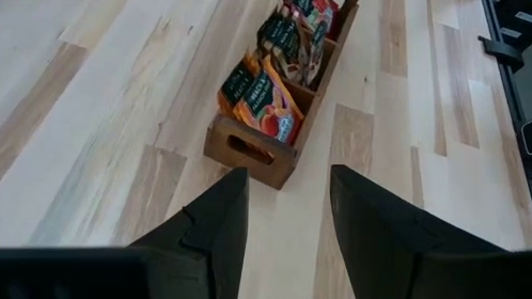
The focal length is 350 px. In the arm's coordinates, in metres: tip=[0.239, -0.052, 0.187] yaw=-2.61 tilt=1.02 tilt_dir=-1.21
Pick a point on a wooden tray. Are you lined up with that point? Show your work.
Wooden tray: at (231, 136)
Going straight down, the gripper lands at: (208, 297)
Error right in the picture ≈ 0.002 m
Error up in the picture ≈ 0.115 m
Picture right, in the arm's axes = (cos(yaw), sin(yaw)) = (cos(-2.61), sin(-2.61)) = (-0.862, -0.507)
Picture up, in the arm's axes = (-sin(yaw), cos(yaw)) = (0.507, -0.862)
Move = error right × picture right + error up × picture up = 0.002 × (-0.862, -0.507) + 0.115 × (0.507, -0.862) = (0.057, -0.100) m
New position = tip + move = (0.239, -0.052) + (0.057, -0.100) = (0.296, -0.152) m
Distance to move = √(0.057² + (-0.100)²) = 0.115 m
Lined up (within 0.02 m)? 0.115 ≥ 0.02, so no
